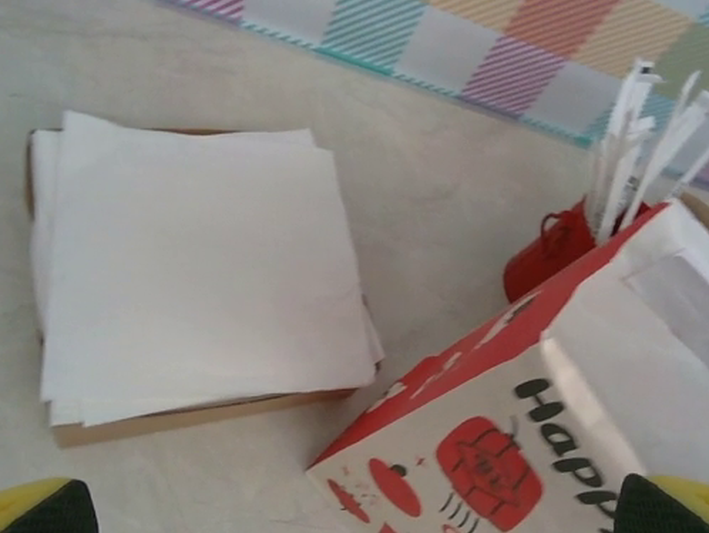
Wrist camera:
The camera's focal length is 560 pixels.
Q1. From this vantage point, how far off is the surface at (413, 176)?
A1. ~569 mm

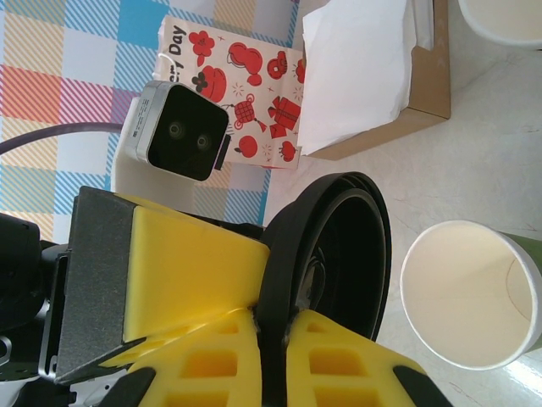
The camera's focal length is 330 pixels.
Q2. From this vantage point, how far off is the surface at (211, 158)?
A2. ~183 mm

